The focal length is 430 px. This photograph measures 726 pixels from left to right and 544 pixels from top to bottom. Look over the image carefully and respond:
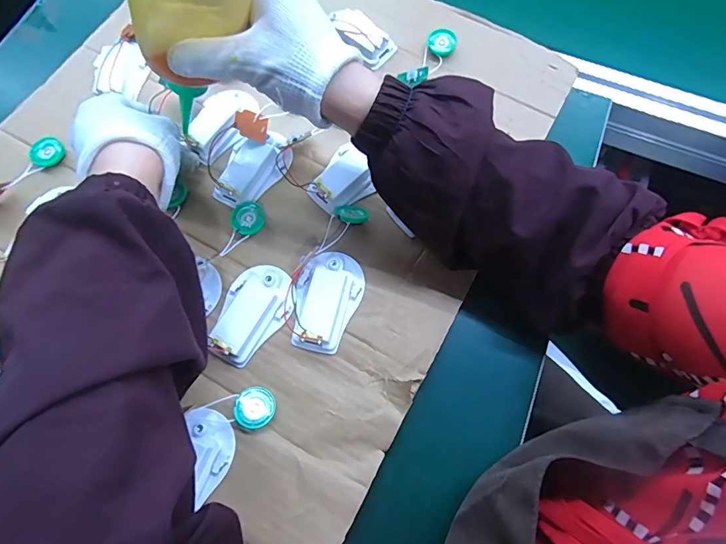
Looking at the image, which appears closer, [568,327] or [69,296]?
[69,296]

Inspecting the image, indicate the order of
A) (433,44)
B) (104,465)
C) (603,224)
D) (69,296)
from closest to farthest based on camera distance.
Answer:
(104,465) < (69,296) < (603,224) < (433,44)

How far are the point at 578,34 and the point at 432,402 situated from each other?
1.413 metres

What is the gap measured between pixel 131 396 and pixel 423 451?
208mm

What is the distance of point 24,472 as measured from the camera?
16.0 cm

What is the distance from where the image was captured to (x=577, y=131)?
423mm

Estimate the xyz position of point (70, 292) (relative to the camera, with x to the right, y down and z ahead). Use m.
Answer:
(-0.140, 0.009, 0.213)

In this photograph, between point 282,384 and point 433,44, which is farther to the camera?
point 433,44

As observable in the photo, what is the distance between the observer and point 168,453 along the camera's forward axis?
203 millimetres

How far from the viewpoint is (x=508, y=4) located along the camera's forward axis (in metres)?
1.338

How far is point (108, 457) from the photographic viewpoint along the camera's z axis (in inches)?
6.91

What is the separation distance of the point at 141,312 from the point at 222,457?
14.0 centimetres

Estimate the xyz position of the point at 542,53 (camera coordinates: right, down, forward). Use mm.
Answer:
(179, -218, 415)

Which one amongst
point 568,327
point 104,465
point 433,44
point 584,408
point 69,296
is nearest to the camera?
point 104,465

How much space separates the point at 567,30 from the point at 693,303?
1429 mm

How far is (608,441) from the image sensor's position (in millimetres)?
251

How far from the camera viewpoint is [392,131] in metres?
0.268

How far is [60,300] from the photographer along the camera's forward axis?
0.209 meters

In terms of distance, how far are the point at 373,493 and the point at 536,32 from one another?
151.5 cm

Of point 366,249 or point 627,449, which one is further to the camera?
point 366,249

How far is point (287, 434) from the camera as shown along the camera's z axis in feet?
1.059

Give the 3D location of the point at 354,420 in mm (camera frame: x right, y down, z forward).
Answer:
(-6, 108, 321)

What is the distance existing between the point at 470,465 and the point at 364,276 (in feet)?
0.533
